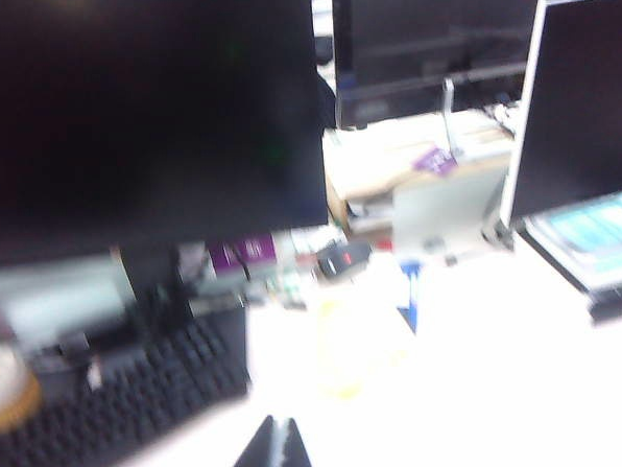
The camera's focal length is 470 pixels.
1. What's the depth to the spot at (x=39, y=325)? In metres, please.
About 0.828 m.
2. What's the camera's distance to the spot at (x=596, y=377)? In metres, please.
Around 0.696 m.
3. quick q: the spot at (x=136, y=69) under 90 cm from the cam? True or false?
true
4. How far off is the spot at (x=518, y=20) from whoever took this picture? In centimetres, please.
Roughly 90.9 cm from the viewpoint.
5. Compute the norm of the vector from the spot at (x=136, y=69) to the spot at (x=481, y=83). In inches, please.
roughly 29.0 in
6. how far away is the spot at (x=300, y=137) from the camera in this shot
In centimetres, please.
Estimated at 54.7 cm.
